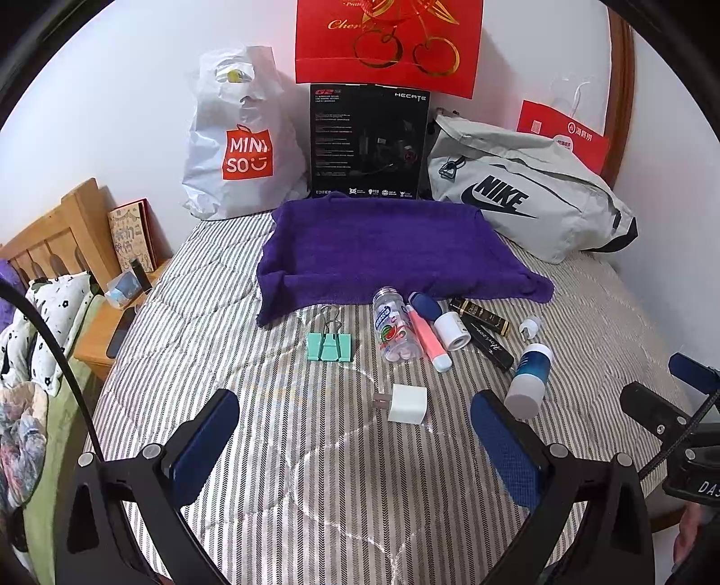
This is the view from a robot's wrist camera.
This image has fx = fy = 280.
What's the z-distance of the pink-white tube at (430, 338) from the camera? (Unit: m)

0.27 m

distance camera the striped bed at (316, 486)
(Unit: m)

0.18 m

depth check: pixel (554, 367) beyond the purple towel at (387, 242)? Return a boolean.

false

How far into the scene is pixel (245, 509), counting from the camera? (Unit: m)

0.16 m

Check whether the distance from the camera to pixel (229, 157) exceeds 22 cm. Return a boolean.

true

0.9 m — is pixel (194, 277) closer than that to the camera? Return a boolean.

true

